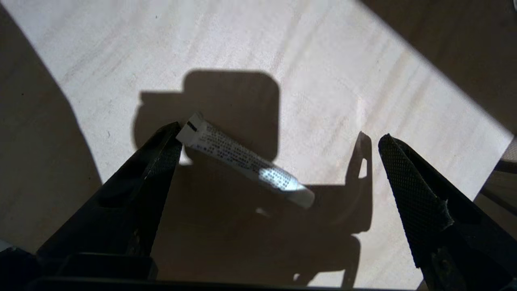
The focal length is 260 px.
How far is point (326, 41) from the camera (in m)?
0.137
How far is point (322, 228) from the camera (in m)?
0.147
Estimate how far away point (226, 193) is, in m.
0.136
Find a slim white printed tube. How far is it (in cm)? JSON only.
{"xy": [246, 165], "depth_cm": 13.3}
